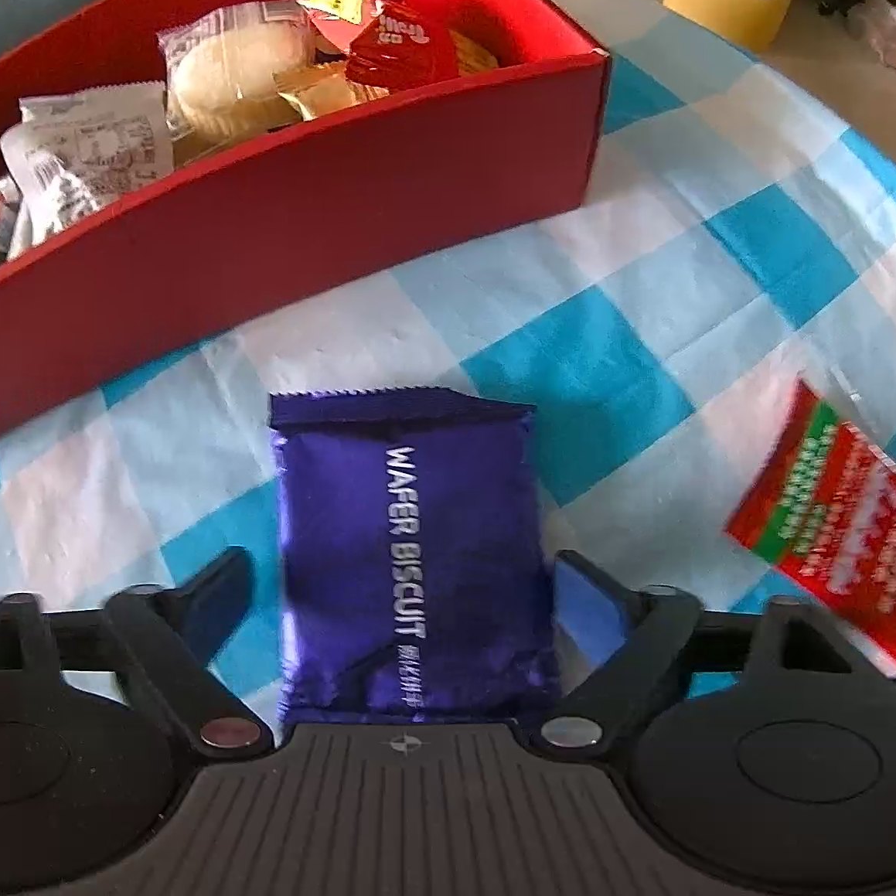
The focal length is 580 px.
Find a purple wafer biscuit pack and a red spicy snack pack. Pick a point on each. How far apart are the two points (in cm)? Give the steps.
Purple wafer biscuit pack: pixel (416, 595), depth ≈ 14.0 cm
Red spicy snack pack: pixel (829, 512), depth ≈ 14.7 cm
Offset in the image plane ≈ 13.3 cm
Depth offset = 14.7 − 14.0 = 0.7 cm
Straight-line distance = √(offset in the image plane² + depth offset²) = √(13.3² + 0.7²) = 13.3 cm
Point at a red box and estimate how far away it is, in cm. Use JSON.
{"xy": [420, 169], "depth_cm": 15.5}
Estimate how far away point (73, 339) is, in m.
0.164
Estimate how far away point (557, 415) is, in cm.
17.1
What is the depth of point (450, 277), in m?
0.190
